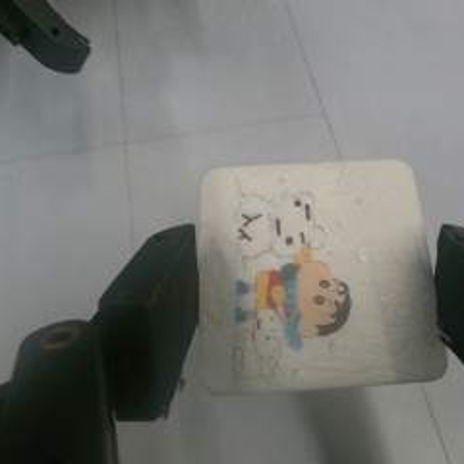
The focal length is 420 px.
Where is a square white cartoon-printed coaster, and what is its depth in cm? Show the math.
Location: (318, 302)
Opposite edges: (200, 282), (430, 269)
Span in the image = sqrt((430 - 200)**2 + (282 - 269)**2) = 230 px
Real span ~ 4.9 cm
Distance = focal length * real span / span in the image = 420 * 4.9 / 230 = 8.9 cm
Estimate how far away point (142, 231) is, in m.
0.168
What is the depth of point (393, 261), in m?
0.089
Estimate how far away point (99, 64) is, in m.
0.208
